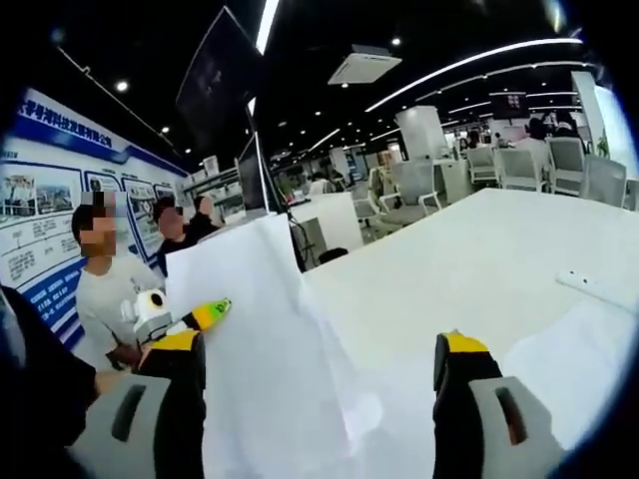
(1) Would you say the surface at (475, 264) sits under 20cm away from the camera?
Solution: No.
